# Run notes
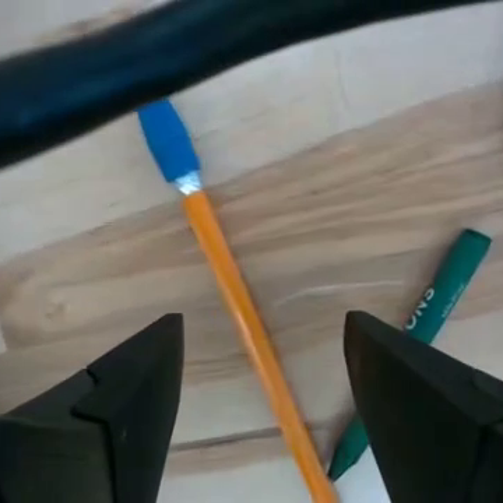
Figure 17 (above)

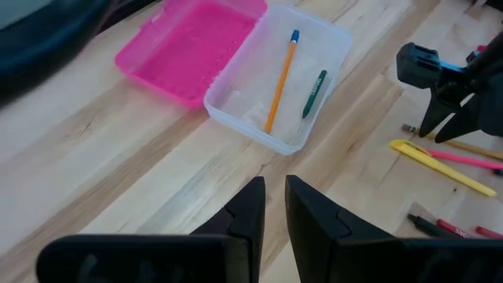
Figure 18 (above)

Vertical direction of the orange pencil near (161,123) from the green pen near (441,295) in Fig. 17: up
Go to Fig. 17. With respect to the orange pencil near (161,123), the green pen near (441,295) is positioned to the right in the frame.
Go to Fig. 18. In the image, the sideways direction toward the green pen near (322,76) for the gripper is right.
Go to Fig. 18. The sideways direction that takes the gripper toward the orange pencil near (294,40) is right.
